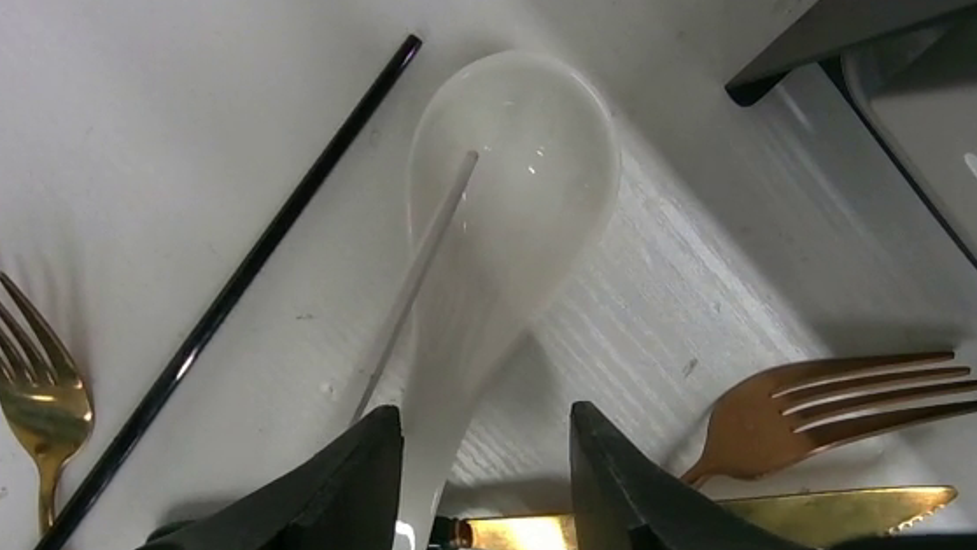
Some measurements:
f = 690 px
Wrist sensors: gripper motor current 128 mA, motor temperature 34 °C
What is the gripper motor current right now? 128 mA
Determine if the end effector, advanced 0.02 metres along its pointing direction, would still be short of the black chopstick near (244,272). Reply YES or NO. YES
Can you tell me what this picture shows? A close-up of a robot gripper's dark fingers over a pale surface with a white spoon, thin sticks, a gold fork, a copper fork and a gold knife.
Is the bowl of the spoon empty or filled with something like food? Empty of food
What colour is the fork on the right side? Copper brown
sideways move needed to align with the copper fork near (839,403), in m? Right 0.079 metres
